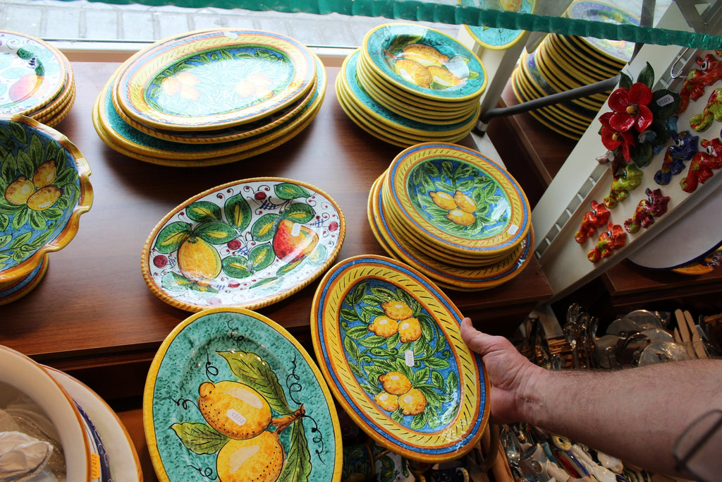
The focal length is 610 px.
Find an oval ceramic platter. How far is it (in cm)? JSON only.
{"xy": [399, 359], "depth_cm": 90.8}
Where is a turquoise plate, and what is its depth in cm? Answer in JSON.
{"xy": [390, 115], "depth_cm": 110.2}
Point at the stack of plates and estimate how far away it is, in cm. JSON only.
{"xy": [210, 97], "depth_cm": 102.4}
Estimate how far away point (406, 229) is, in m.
0.949
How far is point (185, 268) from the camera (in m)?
0.880
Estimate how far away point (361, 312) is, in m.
0.914
